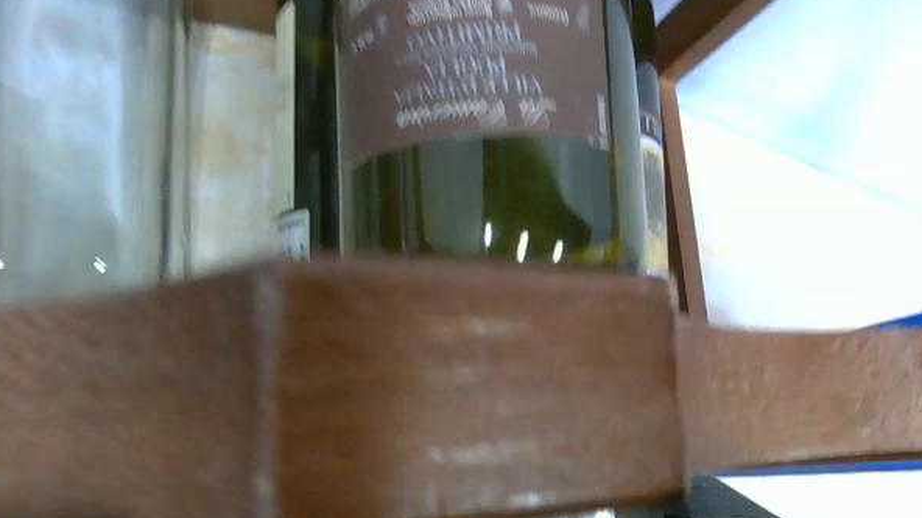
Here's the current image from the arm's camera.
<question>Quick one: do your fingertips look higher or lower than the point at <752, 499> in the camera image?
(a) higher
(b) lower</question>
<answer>a</answer>
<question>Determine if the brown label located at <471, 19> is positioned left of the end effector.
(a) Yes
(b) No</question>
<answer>a</answer>
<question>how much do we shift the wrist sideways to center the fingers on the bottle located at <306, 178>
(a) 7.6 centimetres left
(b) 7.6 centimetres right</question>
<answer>a</answer>
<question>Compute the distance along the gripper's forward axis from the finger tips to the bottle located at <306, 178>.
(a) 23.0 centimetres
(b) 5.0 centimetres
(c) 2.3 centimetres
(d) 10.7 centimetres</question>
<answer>d</answer>
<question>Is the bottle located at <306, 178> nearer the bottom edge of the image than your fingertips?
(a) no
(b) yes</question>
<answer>a</answer>
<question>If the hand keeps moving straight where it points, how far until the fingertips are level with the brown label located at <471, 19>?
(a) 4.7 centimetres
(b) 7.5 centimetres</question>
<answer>a</answer>
